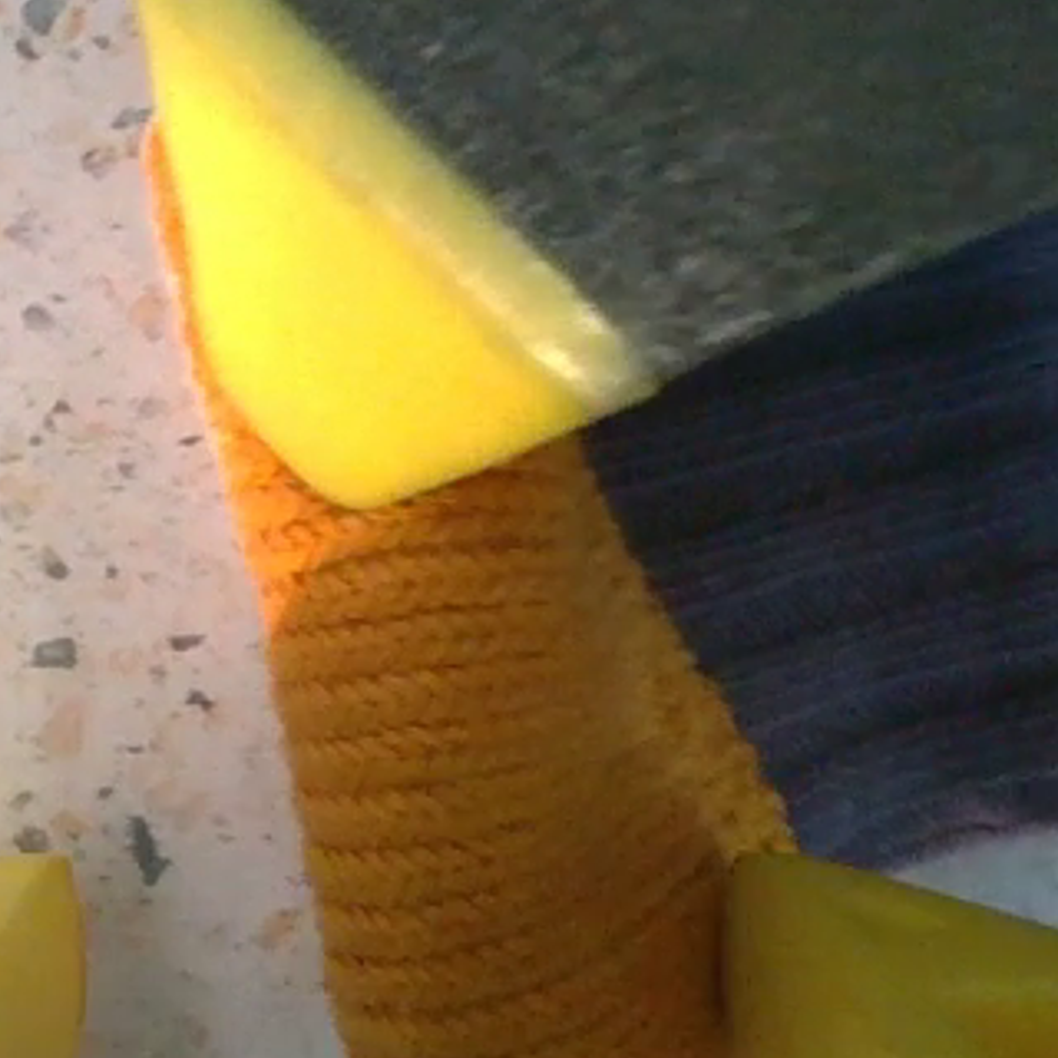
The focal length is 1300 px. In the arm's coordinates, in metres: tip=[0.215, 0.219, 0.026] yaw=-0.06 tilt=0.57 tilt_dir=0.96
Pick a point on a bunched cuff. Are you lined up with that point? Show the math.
Bunched cuff: pixel (477, 887)
Spot straight below the gripper: (401, 920)
Gap right in the image ≈ 0.001 m
Gap up in the image ≈ 0.006 m
Image right, in the arm's axes = (cos(yaw), sin(yaw)) = (cos(-0.06), sin(-0.06)) = (0.998, -0.060)
Image up, in the arm's axes = (-sin(yaw), cos(yaw)) = (0.060, 0.998)
Move = gap right * image right + gap up * image up = 0.001 * (0.998, -0.060) + 0.006 * (0.060, 0.998) = (0.001, 0.006) m
Target = tip + move = (0.215, 0.219) + (0.001, 0.006) = (0.216, 0.225) m
Distance to move = sqrt(0.001^2 + 0.006^2) = 0.006 m
Lined up (within 0.02 m)? 0.006 < 0.02, so yes
